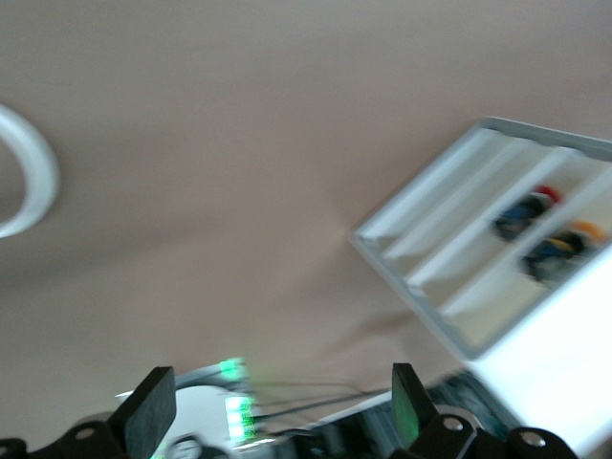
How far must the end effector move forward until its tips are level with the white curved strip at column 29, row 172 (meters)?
0.253 m
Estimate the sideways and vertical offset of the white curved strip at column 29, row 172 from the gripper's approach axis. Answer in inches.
Left: 11.8 in; up: 4.3 in
